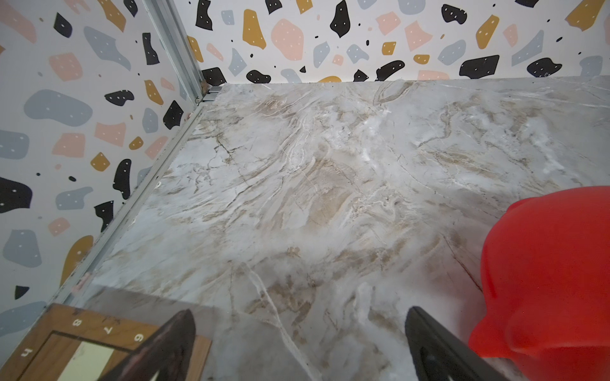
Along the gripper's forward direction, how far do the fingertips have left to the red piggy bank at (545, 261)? I'd say 1.9 cm.
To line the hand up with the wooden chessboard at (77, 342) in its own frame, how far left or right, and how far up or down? Move 15.0 cm to the left and 5.7 cm down.
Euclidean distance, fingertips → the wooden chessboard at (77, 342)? approx 16.2 cm
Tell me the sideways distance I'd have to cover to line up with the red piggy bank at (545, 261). 12.1 cm to the right, roughly.
